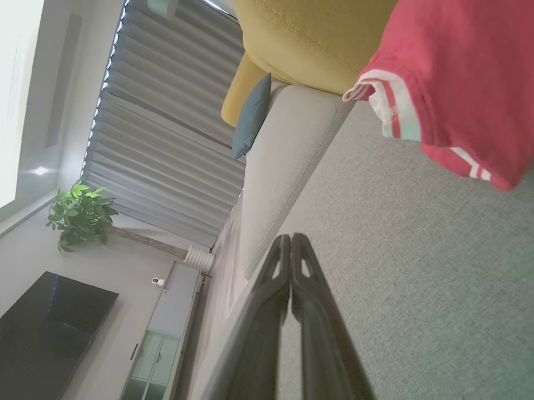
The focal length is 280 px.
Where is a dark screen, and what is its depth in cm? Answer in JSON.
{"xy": [37, 327], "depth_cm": 220.7}
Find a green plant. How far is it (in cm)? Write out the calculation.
Pixel: (80, 212)
Opposite edges: (55, 230), (113, 200)
Size in pixels = √((113 − 55)² + (230 − 200)²) = 65 px
Real size ≈ 72.1 cm
Distance = focal length × real size / size in pixels = 280 × 72.1 / 65 = 310.6 cm
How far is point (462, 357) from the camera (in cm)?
14.3
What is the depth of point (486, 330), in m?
0.138
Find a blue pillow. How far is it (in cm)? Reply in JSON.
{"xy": [253, 117], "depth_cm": 166.9}
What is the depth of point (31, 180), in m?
3.178
